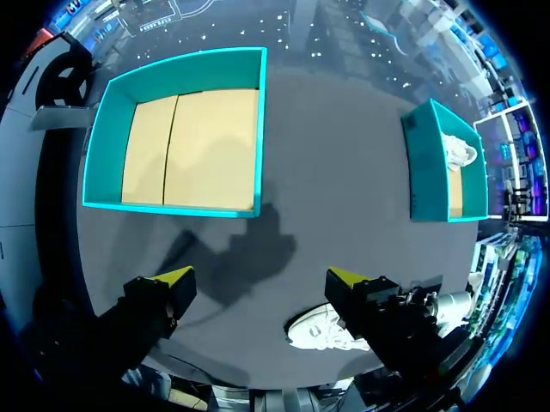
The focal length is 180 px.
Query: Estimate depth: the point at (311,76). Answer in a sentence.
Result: I'd estimate 375mm.
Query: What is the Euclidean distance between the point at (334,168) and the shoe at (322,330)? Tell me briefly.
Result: Somewhere around 362mm.
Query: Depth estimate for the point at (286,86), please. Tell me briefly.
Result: Roughly 373mm from the viewpoint.
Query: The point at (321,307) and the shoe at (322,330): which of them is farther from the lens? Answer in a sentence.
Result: That's the point at (321,307).
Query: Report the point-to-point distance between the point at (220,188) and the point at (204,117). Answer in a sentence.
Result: I get 173mm.
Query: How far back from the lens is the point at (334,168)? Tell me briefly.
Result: Somewhere near 380mm.
